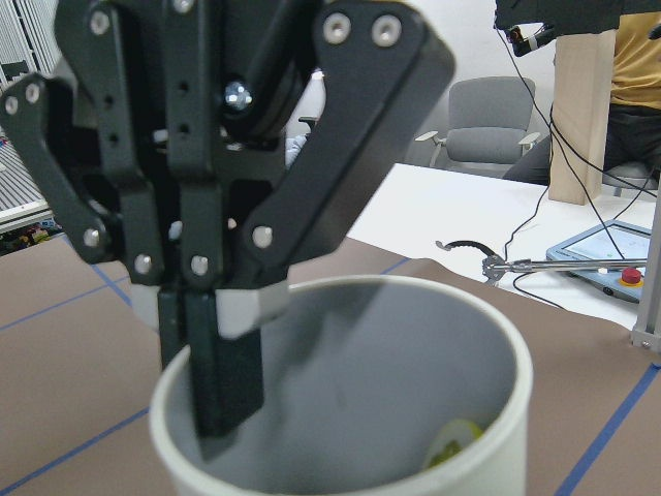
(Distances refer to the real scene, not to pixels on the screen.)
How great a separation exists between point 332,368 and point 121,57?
10.2 centimetres

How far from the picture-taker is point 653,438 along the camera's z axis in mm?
443

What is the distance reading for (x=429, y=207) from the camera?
4.272ft

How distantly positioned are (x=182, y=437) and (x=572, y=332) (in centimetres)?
58.7

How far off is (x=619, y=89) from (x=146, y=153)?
1.626 metres

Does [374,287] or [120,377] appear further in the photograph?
[120,377]

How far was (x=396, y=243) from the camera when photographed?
3.709 ft

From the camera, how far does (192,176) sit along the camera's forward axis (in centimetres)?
11.4

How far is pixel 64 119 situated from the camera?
0.454 ft

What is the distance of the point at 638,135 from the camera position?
1.378m

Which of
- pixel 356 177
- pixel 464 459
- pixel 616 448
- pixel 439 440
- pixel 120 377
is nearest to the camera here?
pixel 464 459

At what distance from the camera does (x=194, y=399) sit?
12.8cm

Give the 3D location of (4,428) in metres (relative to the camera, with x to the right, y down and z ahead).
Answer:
(-0.402, 0.225, 0.584)

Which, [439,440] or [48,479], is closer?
[439,440]

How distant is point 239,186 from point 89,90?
4.7 cm

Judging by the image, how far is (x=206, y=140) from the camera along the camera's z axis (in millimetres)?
111

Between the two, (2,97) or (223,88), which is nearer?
(223,88)

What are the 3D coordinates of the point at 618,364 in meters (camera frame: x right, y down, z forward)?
(0.322, 0.132, 0.532)

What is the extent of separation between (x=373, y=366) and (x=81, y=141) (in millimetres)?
110

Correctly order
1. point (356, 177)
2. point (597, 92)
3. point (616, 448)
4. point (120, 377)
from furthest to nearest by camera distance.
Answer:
point (597, 92) → point (120, 377) → point (616, 448) → point (356, 177)

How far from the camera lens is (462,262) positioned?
967 millimetres

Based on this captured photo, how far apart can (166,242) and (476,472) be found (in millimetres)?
93

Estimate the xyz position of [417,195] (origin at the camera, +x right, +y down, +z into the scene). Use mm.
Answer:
(255, -148, 1397)
